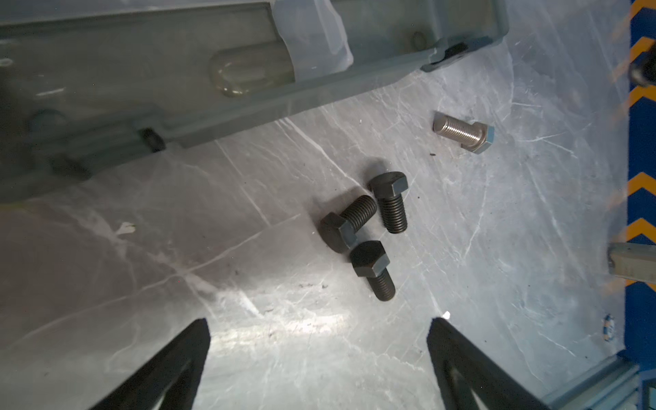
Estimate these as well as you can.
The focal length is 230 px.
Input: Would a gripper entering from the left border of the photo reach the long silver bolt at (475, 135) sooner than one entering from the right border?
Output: no
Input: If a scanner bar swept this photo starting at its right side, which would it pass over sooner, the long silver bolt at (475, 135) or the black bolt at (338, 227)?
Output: the long silver bolt
